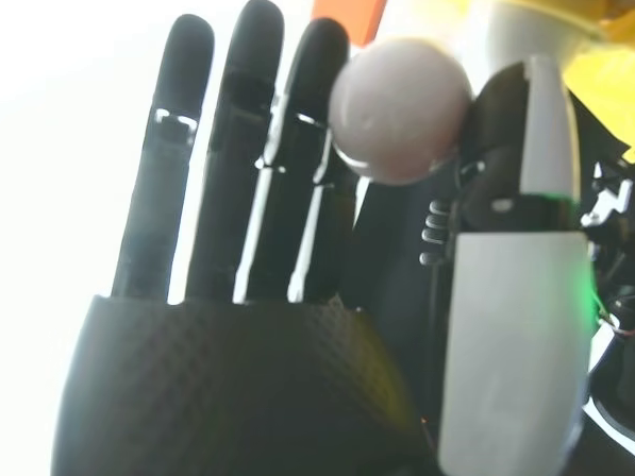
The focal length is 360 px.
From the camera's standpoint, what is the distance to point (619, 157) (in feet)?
1.406

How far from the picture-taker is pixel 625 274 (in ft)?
1.618

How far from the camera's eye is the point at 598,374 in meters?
0.602

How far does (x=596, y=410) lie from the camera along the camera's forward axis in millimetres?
594

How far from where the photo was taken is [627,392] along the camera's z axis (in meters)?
0.598

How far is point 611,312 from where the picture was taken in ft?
1.800

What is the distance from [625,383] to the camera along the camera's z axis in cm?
60.1

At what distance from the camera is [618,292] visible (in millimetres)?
526
